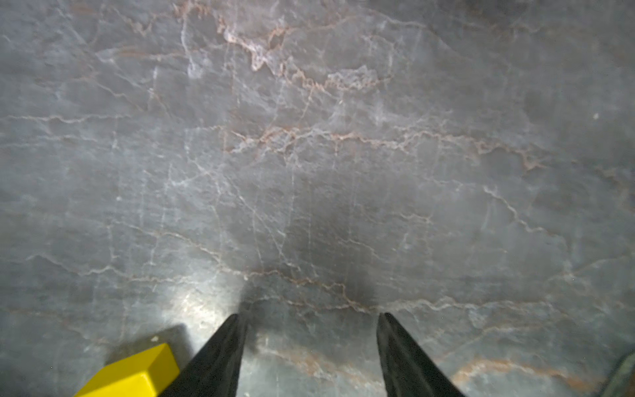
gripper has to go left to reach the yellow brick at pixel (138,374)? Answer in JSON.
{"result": true}
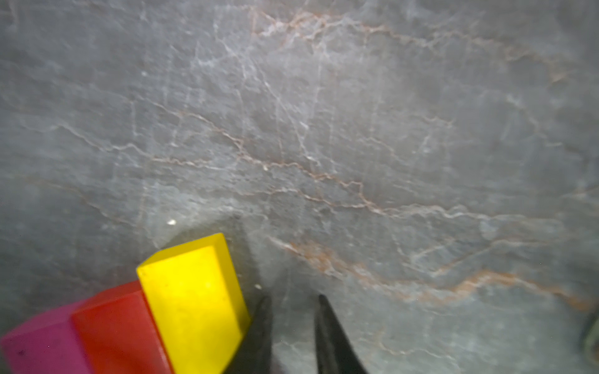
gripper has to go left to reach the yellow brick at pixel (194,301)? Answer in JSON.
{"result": true}
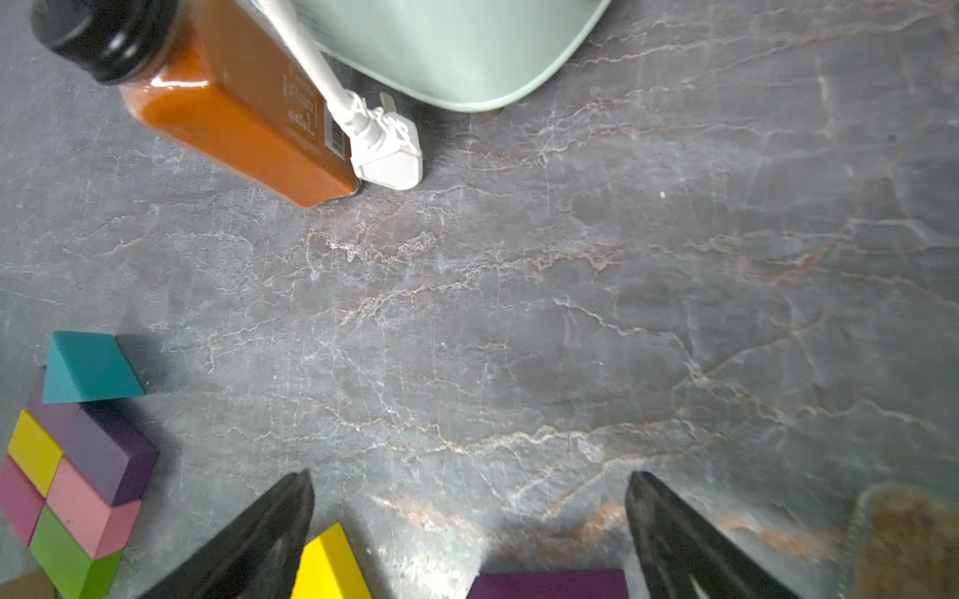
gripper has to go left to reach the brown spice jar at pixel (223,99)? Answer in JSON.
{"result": true}
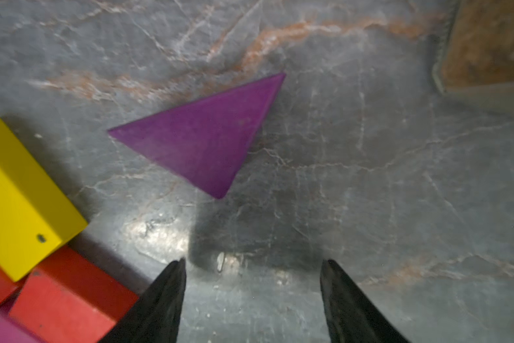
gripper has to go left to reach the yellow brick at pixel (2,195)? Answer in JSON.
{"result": true}
